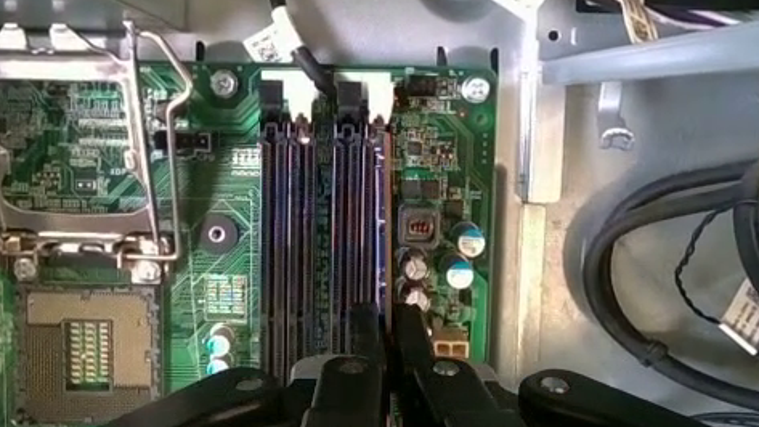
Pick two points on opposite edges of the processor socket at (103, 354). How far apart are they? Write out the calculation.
Real size ≈ 4.2 cm
Opposite edges: (16, 354), (158, 354)
Size in the image = 158 - 16 = 142 px
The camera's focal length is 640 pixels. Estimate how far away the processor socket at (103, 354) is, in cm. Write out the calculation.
Distance = focal length * real size / size in the image = 640 * 4.2 / 142 = 18.9 cm
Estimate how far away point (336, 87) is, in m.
0.170
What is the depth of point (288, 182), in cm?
17.4
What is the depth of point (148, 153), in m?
0.164
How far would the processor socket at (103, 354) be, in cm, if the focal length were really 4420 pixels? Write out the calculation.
Distance = focal length * real size / size in the image = 4420 * 4.2 / 142 = 130.7 cm
